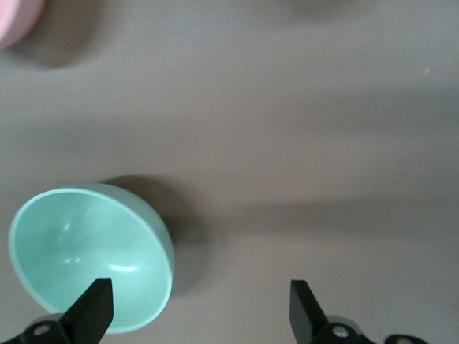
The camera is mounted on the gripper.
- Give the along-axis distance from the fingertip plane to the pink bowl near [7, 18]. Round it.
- 3 centimetres.
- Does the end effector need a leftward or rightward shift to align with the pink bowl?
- Left.
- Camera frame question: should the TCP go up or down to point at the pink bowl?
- Up.
